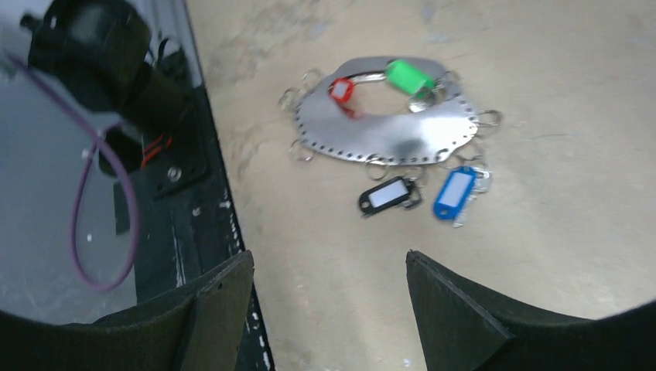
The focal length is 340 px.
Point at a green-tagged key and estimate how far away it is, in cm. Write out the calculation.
Position in the image: (404, 75)
Edge pixels: (387, 66), (422, 87)
Apparent size = sqrt((422 - 387)^2 + (87 - 66)^2) = 41 px
Physical size: about 4.0 cm
Distance = focal length * physical size / apparent size = 340 * 4.0 / 41 = 33.2 cm
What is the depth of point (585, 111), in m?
0.264
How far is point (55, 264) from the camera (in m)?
0.352
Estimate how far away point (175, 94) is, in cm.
35.7
